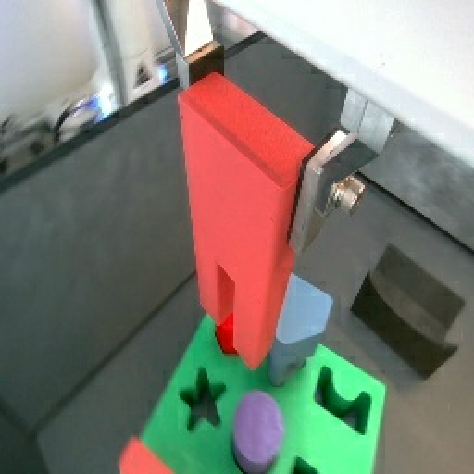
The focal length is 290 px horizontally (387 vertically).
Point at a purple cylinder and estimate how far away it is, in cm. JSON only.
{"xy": [258, 432], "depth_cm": 27.7}
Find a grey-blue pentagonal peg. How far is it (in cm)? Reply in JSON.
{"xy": [302, 317], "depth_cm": 28.1}
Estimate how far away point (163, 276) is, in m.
0.455
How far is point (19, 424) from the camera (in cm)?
35.5
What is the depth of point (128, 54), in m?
0.562
